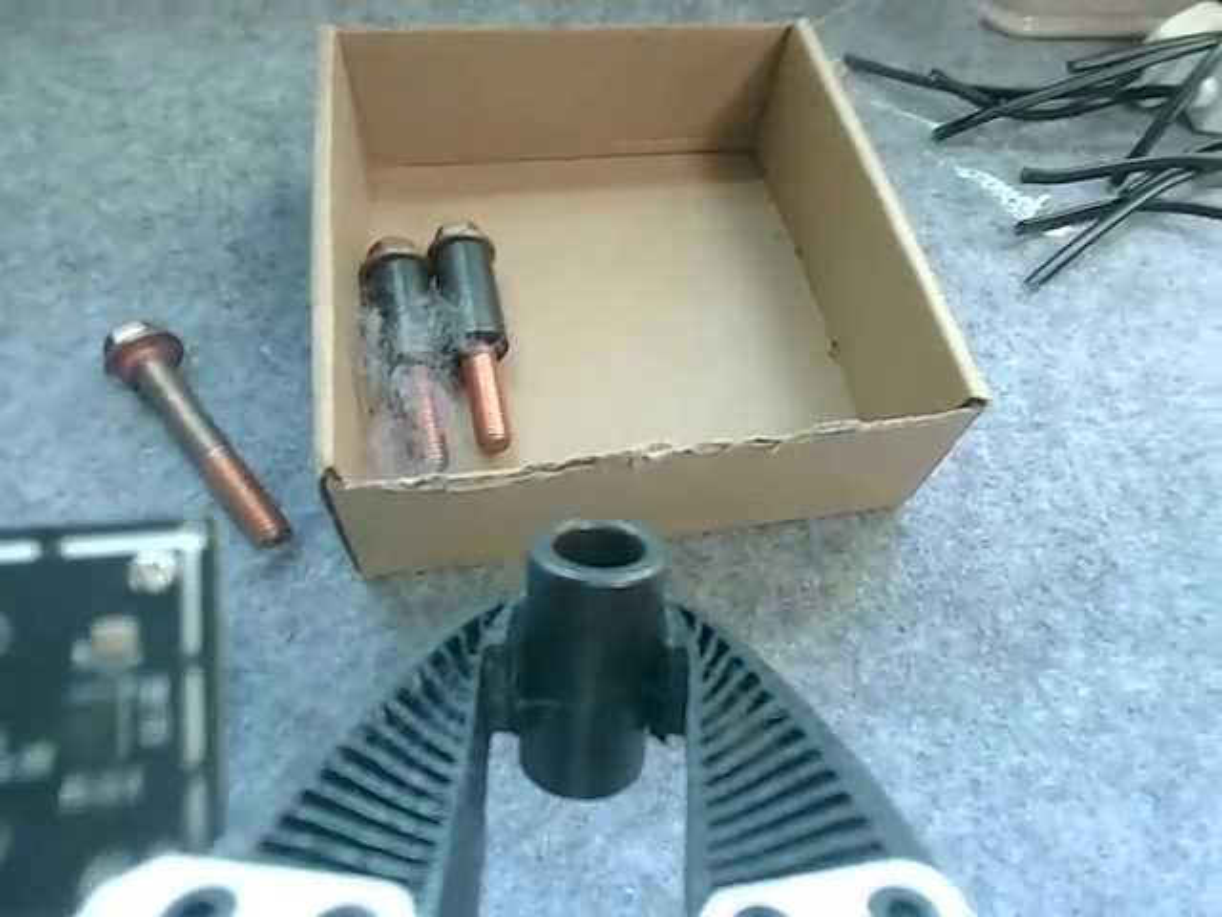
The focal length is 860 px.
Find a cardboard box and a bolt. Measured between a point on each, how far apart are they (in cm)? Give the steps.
Cardboard box: at (739, 354), depth ≈ 26.7 cm
Bolt: at (142, 354), depth ≈ 23.1 cm
Difference across the image ≈ 16.5 cm
Depth difference = 26.7 - 23.1 = 3.6 cm
Total distance = √(difference across the image² + depth difference²) = √(16.5² + 3.6²) = 16.9 cm
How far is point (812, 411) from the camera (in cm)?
25.9
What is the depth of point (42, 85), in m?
0.30
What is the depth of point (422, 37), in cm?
25.7
